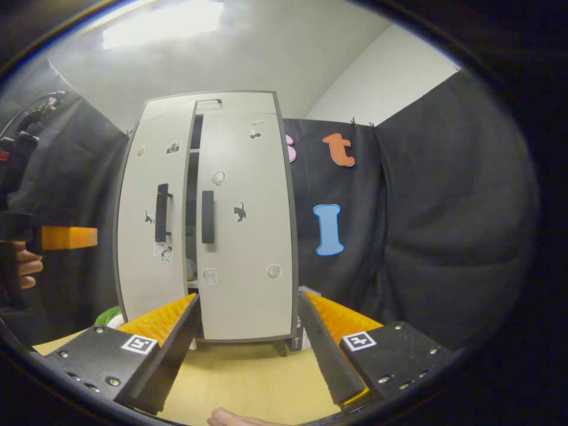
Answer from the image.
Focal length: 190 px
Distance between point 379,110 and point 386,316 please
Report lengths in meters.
1.667
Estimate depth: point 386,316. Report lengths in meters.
0.944
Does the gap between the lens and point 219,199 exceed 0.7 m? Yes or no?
no
